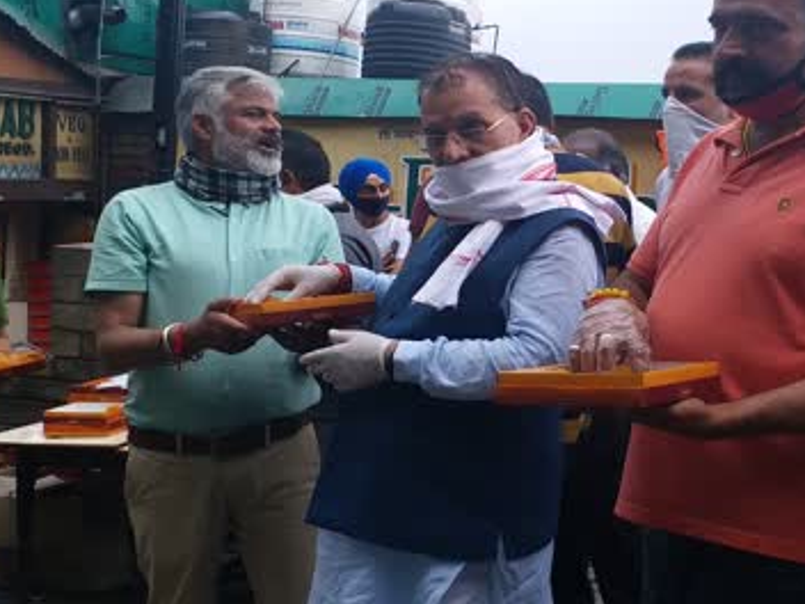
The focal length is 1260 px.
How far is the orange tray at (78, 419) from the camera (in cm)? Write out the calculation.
Endpoints: (42, 420), (126, 418)
Actual size ≈ 36.9 cm
Size in the image = √((126 − 42)² + (420 − 418)²) = 84 px
Distance from the camera = focal length × actual size ÷ size in the image = 1260 × 36.9 ÷ 84 = 553.5 cm
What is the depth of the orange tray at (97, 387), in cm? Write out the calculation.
Endpoints: (68, 391), (128, 391)
Actual size ≈ 29.0 cm
Size in the image = 128 − 68 = 60 px
Distance from the camera = focal length × actual size ÷ size in the image = 1260 × 29.0 ÷ 60 = 609.0 cm
